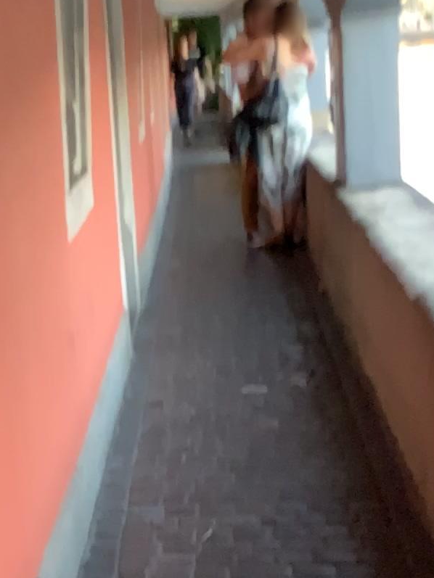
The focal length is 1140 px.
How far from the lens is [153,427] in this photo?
430 centimetres

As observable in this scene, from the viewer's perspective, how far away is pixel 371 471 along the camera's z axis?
12.4 feet

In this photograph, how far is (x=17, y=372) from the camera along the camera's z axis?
2.50 metres

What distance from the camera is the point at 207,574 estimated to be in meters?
3.01

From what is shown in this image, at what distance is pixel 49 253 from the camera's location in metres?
3.07

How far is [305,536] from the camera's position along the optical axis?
3251 mm

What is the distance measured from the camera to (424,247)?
14.1 ft
